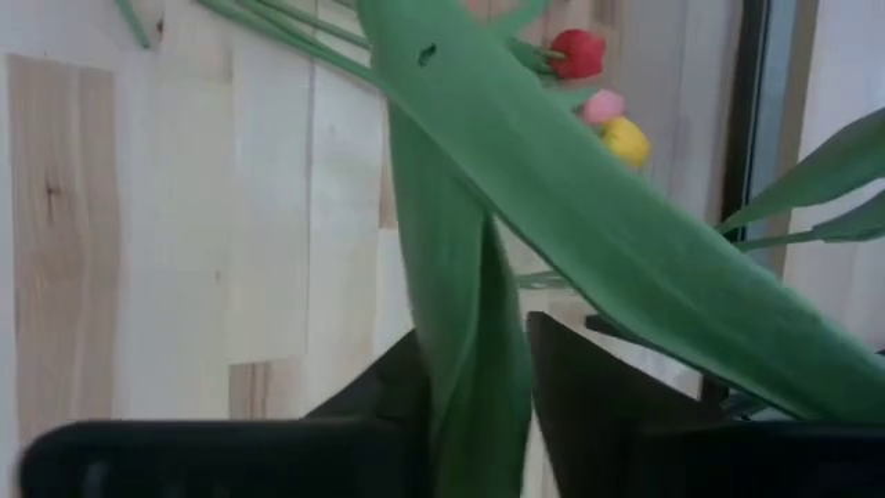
<question>Suppose the yellow-orange artificial tulip seen at 625,139 gets flicked horizontally so it crosses the whole picture before leaving. Does it go left or right?</question>
<answer>left</answer>
<question>With x increasing rightward, is the step dx from the yellow-orange artificial tulip seen at 625,139 to the image centre positive?</question>
<answer>no</answer>
<question>In the camera image, does the leaf seen at 844,165 fail to be on the gripper's left?</question>
<answer>yes</answer>
<question>If they were exactly equal in size, which would fill less of the frame: the yellow-orange artificial tulip seen at 625,139 or the leaf seen at 844,165?</question>
<answer>the yellow-orange artificial tulip</answer>
